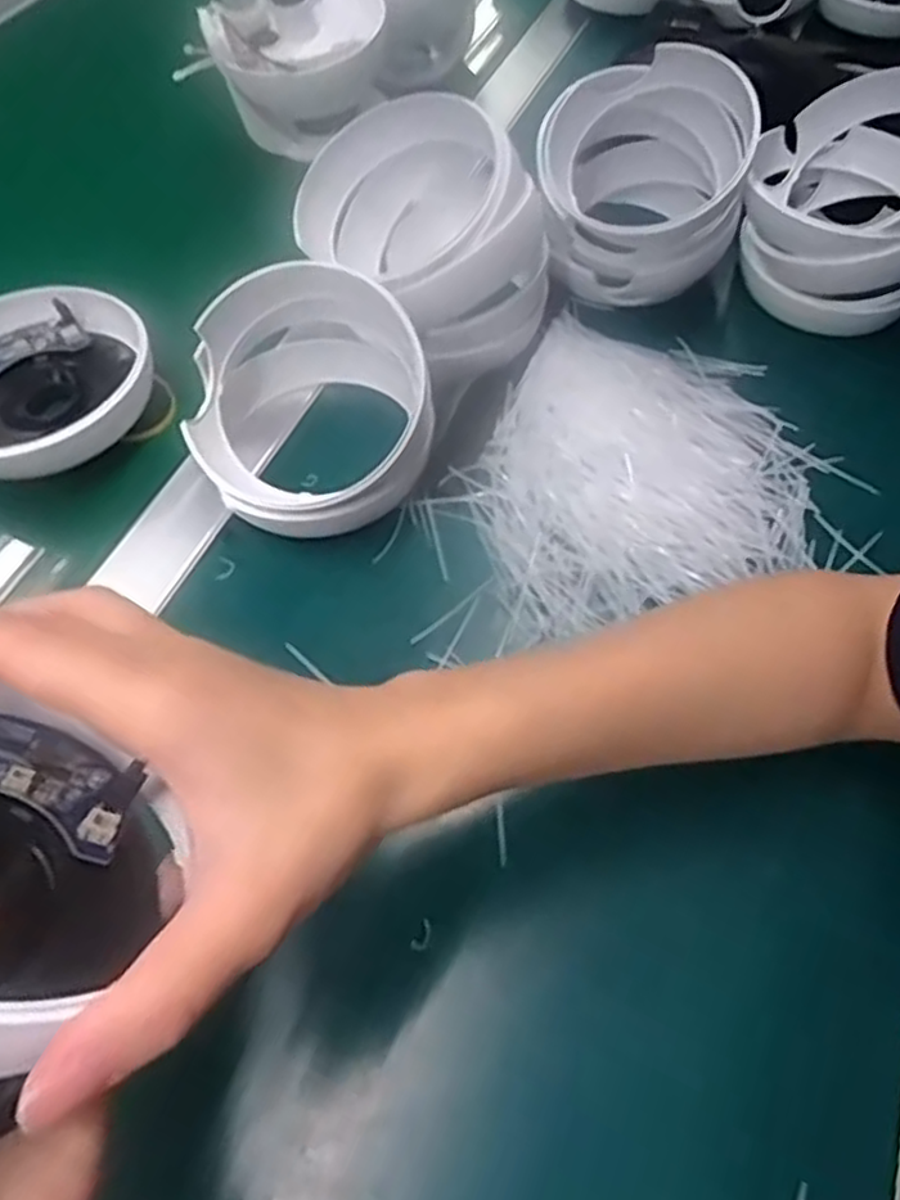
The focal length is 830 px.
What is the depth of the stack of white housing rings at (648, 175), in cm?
50.2
